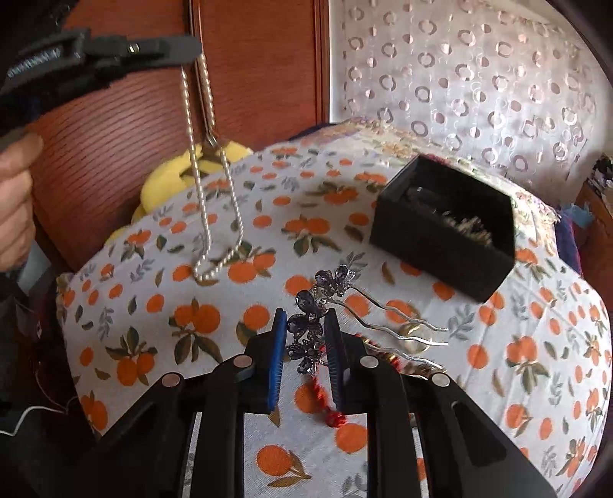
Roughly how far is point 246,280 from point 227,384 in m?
0.138

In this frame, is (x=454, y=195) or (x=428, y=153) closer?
(x=454, y=195)

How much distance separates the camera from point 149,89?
0.491m

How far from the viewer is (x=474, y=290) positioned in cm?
16.3

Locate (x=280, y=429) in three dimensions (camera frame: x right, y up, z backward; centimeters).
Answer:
(-1.5, -10.6, -11.8)

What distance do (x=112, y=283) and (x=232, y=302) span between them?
15.8cm

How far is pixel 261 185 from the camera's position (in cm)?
30.4

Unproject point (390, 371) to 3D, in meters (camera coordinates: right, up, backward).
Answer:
(0.029, -0.038, -0.071)

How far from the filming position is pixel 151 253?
0.748ft

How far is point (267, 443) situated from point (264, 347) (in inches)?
3.21

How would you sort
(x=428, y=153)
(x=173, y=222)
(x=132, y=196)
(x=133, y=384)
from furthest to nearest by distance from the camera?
1. (x=428, y=153)
2. (x=132, y=196)
3. (x=173, y=222)
4. (x=133, y=384)

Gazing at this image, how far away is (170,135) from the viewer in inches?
25.77

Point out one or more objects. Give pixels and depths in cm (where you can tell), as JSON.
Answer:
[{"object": "purple jewelled hairpin", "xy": [307, 330], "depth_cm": 12.9}, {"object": "necklace", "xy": [201, 184]}, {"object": "cloth", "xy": [161, 322], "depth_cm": 17.0}]

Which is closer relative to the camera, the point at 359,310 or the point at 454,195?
the point at 359,310

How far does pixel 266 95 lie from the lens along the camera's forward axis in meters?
0.856

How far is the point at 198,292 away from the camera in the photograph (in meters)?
0.191

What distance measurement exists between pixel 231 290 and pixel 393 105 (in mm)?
2164

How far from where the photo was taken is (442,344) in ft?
0.486
